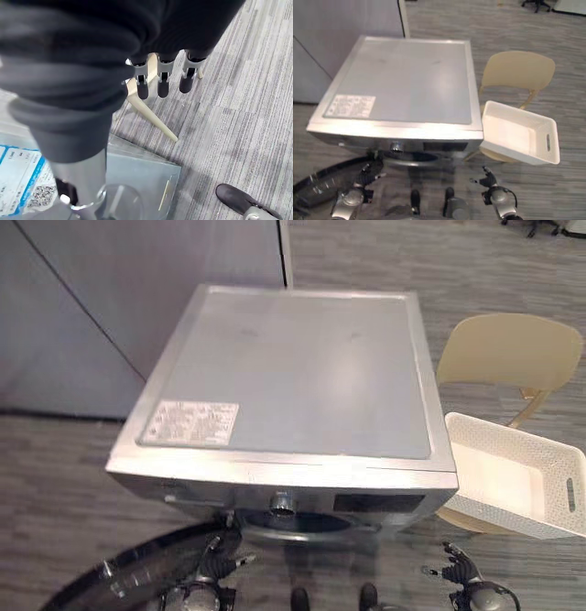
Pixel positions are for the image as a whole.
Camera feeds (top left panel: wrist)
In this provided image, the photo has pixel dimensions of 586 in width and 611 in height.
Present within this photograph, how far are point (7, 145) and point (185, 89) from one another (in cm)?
22.4

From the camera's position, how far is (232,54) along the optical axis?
2.284 feet

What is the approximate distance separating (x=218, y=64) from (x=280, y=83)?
254 mm

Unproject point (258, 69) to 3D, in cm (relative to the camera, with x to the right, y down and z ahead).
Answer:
(51.2, -20.6, 62.5)

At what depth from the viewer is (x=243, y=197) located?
47.5 centimetres

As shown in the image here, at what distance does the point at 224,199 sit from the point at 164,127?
1.052ft

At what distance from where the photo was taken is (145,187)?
13.73 inches

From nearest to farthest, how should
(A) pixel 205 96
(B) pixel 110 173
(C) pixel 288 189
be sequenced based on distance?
(B) pixel 110 173
(C) pixel 288 189
(A) pixel 205 96

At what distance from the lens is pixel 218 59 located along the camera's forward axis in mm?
717

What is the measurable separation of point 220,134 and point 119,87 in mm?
641

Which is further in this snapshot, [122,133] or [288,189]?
[122,133]

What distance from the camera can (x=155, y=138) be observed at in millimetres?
713

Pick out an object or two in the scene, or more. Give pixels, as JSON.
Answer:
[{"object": "chair leg", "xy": [148, 114]}]

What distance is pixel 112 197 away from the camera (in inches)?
10.10

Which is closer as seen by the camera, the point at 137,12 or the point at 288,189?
the point at 137,12

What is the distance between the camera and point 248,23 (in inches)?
28.15

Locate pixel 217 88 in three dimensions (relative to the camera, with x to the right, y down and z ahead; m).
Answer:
(0.359, -0.130, 0.667)

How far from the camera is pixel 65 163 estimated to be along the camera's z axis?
6.4 centimetres
